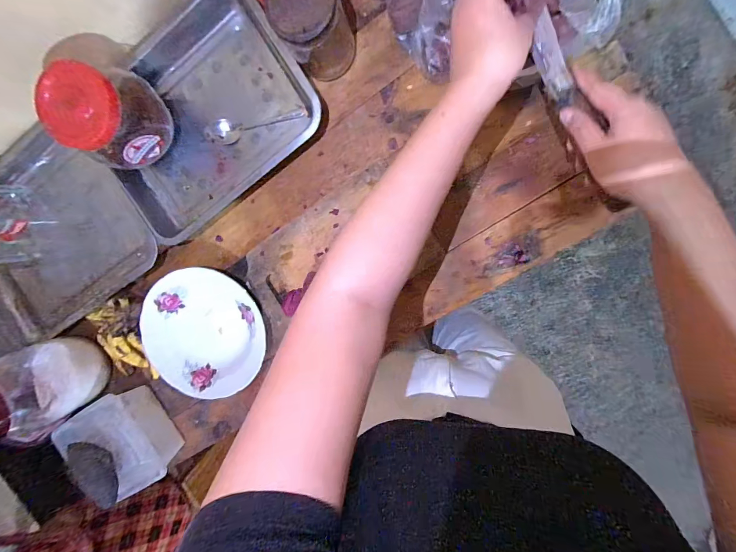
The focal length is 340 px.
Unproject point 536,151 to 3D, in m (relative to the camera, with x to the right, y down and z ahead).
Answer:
(0.239, -0.178, 0.483)

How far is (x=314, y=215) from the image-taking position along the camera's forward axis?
20.81 inches

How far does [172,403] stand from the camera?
0.632m

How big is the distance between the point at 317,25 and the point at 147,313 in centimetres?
49.3

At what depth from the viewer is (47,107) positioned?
0.418 m

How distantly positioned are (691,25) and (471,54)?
4.068 feet

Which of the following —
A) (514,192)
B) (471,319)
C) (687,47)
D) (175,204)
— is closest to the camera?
(514,192)

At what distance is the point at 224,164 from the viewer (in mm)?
544

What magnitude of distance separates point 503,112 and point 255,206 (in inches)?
15.83

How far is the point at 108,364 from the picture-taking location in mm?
600

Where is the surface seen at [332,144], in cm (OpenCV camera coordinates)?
(-5.3, -20.5, 52.8)

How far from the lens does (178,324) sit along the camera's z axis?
0.584 metres

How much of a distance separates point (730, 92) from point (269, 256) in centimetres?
145.1

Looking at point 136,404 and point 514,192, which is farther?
point 136,404

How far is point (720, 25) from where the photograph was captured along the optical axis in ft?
3.201

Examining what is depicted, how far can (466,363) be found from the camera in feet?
1.597

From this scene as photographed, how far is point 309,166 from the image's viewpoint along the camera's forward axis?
0.543 metres

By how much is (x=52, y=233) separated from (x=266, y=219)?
408 mm

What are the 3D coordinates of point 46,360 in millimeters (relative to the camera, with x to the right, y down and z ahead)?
(-523, 138, 557)

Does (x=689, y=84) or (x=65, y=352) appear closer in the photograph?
(x=65, y=352)

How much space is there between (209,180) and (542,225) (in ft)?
1.706

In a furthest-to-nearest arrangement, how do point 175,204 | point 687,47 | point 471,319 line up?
point 687,47 → point 471,319 → point 175,204

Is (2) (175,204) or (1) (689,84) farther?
(1) (689,84)
